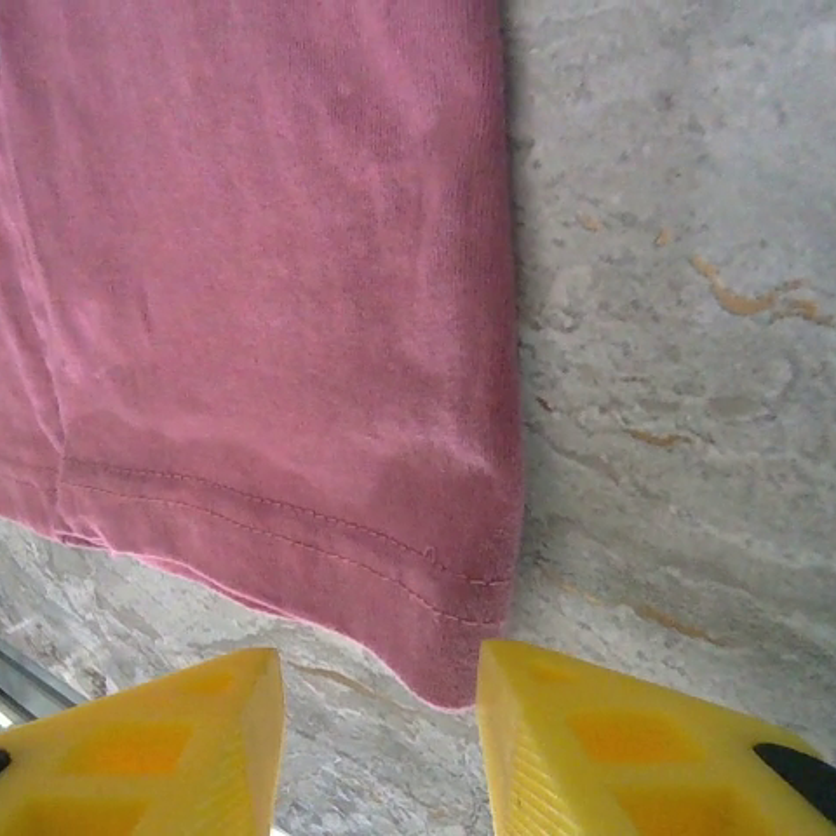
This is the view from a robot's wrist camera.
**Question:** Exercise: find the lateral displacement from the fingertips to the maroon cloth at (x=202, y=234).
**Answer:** Left 3.4 centimeters

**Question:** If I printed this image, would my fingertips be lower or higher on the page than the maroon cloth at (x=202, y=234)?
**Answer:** Lower

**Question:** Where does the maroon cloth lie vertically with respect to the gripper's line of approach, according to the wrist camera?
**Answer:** Up 4.8 centimeters

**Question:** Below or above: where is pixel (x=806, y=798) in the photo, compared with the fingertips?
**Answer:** Below

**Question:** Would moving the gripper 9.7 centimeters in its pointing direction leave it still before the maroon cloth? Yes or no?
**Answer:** No

